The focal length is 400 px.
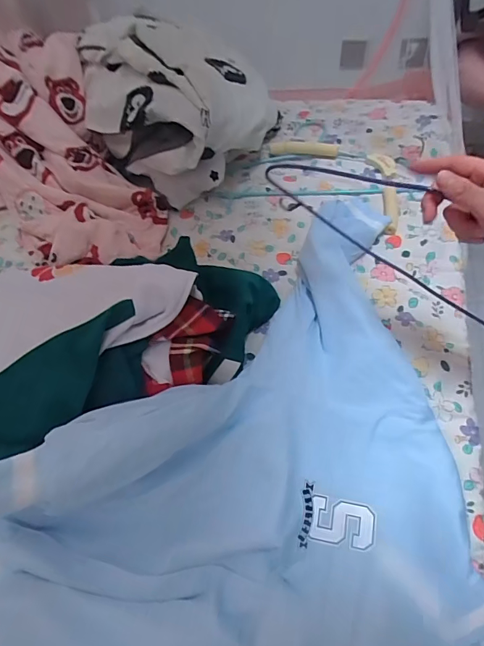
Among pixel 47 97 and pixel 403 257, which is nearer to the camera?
pixel 403 257

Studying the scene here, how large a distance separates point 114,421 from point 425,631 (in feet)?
1.179

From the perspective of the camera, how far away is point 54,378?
436 millimetres

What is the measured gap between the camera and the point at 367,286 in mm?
630

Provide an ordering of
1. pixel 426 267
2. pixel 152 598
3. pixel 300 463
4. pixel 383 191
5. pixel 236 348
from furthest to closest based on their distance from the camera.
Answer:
pixel 383 191 > pixel 426 267 > pixel 236 348 > pixel 300 463 > pixel 152 598

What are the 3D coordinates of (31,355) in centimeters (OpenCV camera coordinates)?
(-22.7, 3.5, 43.9)

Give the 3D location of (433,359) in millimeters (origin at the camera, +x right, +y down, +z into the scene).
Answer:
(268, 51, 561)

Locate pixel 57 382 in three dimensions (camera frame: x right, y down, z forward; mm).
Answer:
(-199, 65, 436)

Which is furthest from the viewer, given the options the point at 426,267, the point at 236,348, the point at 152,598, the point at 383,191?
the point at 383,191

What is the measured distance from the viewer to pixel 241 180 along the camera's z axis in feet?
2.658

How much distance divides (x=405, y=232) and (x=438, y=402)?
30.4cm

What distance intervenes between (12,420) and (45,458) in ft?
0.283

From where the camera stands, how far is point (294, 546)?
43.8cm

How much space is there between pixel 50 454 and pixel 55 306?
17.7 cm

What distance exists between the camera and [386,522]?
439mm

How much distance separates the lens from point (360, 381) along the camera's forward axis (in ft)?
1.718

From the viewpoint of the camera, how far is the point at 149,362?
47.8 cm

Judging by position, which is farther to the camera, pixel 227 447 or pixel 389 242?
pixel 389 242

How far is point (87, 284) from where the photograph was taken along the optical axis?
489 mm

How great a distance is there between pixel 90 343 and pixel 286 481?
0.903 feet

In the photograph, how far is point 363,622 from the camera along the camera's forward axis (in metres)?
0.384

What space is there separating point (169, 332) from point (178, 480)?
0.174m

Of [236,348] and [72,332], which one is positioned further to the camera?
[236,348]
